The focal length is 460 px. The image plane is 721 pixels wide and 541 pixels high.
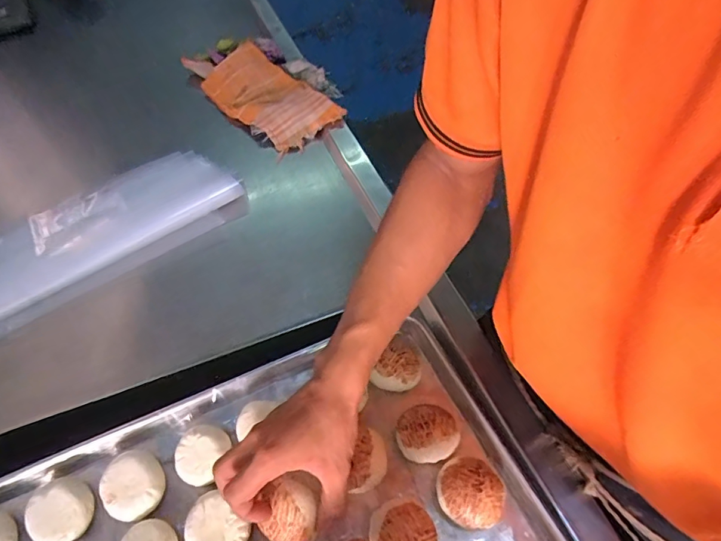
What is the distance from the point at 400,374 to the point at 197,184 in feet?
1.361

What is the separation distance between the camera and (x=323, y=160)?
759mm

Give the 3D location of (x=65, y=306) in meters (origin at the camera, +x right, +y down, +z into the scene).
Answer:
(-0.380, 0.046, 0.559)

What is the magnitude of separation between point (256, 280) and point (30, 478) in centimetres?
32.0

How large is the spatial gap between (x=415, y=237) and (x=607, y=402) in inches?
7.56

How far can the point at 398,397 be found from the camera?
19.78 inches

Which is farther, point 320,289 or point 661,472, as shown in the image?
point 320,289

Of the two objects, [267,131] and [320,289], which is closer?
[320,289]

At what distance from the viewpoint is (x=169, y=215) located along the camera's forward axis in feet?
2.105

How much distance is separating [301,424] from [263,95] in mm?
646

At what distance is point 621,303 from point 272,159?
0.585 m

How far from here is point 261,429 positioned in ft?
1.194

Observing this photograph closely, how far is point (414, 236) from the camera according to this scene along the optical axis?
0.409 meters

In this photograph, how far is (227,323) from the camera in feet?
1.812

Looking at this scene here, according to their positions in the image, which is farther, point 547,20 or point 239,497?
point 239,497

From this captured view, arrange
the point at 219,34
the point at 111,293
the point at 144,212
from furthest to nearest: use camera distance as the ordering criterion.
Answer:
the point at 219,34 → the point at 144,212 → the point at 111,293

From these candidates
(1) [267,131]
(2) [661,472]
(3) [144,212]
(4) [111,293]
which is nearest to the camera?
(2) [661,472]

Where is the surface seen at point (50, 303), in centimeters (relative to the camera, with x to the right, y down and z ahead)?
(-40.1, 4.3, 56.0)

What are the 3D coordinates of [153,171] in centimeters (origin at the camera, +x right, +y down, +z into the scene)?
(-32.1, -15.2, 68.1)

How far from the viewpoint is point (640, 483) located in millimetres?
356

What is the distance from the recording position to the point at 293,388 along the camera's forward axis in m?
0.521

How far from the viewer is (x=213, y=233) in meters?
0.629

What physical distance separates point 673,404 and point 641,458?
7.4 centimetres
